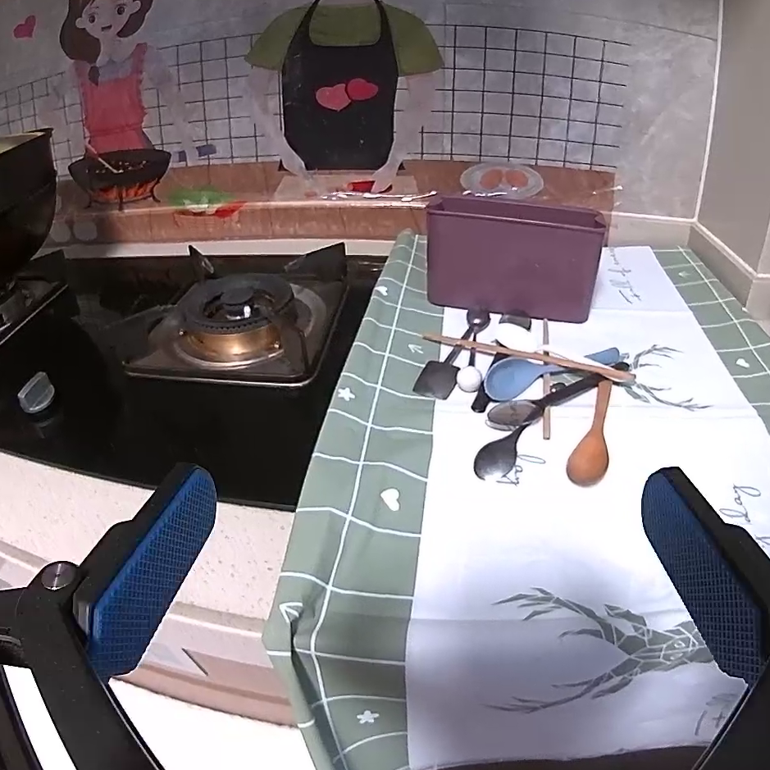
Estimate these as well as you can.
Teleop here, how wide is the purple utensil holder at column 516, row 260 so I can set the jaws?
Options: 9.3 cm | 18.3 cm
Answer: 18.3 cm
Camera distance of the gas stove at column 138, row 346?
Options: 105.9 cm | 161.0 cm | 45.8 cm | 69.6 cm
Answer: 45.8 cm
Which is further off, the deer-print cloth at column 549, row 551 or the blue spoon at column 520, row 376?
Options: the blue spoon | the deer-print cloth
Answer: the blue spoon
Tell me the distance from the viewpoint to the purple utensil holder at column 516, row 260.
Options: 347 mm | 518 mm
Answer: 518 mm
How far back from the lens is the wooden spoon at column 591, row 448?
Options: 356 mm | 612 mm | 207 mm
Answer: 356 mm
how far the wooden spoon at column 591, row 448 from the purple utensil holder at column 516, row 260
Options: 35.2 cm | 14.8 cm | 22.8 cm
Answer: 22.8 cm
